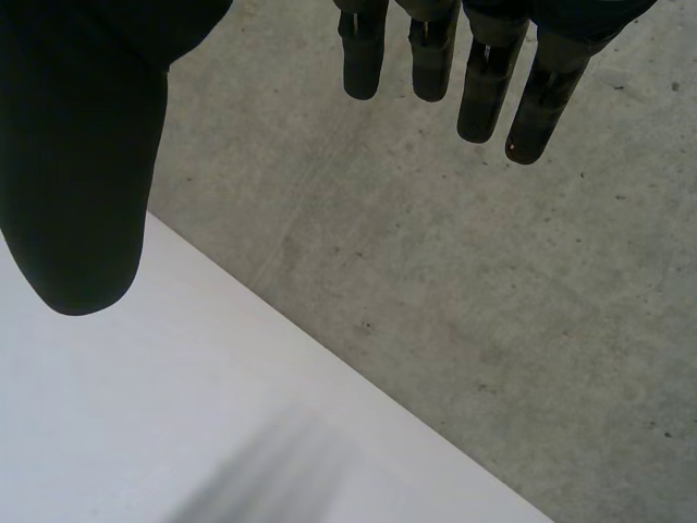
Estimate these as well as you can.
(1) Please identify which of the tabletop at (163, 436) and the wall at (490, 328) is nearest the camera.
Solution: the tabletop
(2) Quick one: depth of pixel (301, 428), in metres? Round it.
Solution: 0.51 m
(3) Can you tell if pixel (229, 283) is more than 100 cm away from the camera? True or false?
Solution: false
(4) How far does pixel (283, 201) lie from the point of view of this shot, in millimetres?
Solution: 740 mm
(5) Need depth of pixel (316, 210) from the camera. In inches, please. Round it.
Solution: 29 in
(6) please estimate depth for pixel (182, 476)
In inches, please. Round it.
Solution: 15 in
